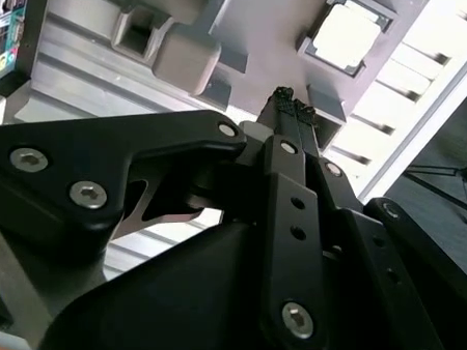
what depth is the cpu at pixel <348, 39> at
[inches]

12.4 in

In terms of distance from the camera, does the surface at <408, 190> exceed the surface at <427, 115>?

yes

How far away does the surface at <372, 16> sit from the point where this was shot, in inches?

12.0 in

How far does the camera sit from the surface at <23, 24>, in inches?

13.0 in

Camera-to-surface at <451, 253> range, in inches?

62.4 in

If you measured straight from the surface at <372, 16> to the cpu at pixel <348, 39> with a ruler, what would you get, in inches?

0.9 in

